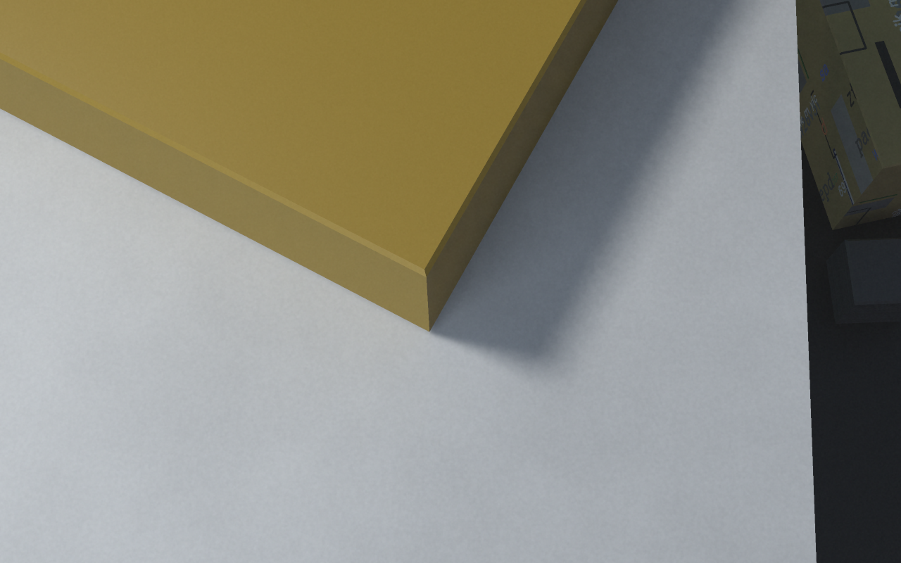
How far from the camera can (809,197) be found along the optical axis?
2.179 ft

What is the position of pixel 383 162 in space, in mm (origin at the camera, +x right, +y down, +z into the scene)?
(-11, -20, 204)

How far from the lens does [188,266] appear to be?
0.233 meters

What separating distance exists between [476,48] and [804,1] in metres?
0.466

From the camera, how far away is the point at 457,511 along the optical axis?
0.218 meters

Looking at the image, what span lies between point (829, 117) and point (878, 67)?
40mm

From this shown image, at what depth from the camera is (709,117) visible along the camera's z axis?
0.797 feet

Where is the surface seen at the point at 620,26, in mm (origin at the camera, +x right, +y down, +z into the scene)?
(35, -52, 250)

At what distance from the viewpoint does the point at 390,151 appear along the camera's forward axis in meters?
0.205

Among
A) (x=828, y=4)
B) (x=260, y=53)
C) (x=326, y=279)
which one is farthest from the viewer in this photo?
(x=828, y=4)

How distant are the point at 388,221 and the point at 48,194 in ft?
0.255

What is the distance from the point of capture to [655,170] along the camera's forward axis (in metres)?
0.239

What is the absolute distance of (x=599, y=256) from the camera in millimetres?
233

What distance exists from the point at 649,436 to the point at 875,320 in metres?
0.454

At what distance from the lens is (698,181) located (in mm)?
238

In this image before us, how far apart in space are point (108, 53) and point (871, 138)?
0.458 m

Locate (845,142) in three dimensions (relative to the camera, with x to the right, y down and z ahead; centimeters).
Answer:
(19.9, -7.0, 61.6)

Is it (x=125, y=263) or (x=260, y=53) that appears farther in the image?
(x=125, y=263)

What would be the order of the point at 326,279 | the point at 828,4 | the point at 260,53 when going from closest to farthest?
the point at 260,53, the point at 326,279, the point at 828,4

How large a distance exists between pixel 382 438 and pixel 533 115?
0.064 meters

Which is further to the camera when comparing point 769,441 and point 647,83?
point 647,83

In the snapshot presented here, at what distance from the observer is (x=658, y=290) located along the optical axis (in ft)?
0.759

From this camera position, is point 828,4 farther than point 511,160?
Yes
